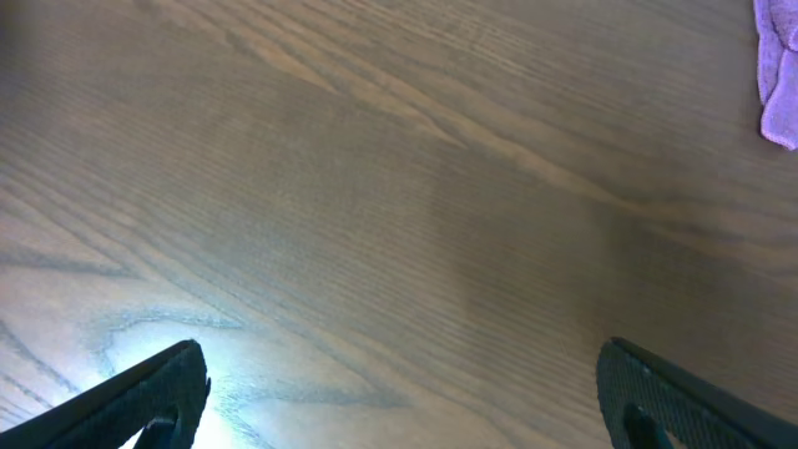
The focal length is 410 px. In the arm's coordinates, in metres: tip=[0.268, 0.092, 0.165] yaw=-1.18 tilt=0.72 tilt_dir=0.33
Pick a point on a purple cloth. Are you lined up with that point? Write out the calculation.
Purple cloth: pixel (779, 135)
Going straight down, the gripper lands at: (382, 354)
Gap right in the image ≈ 0.304 m
Gap up in the image ≈ 0.160 m
Image right, in the arm's axes = (cos(yaw), sin(yaw)) = (cos(-1.18), sin(-1.18)) = (0.381, -0.925)
Image up, in the arm's axes = (-sin(yaw), cos(yaw)) = (0.925, 0.381)
Move = gap right * image right + gap up * image up = 0.304 * (0.381, -0.925) + 0.160 * (0.925, 0.381) = (0.264, -0.220) m
New position = tip + move = (0.268, 0.092) + (0.264, -0.220) = (0.532, -0.128) m
Length of the move = sqrt(0.264^2 + (-0.220)^2) = 0.344 m
Lined up (within 0.02 m)? 0.344 >= 0.02, so no
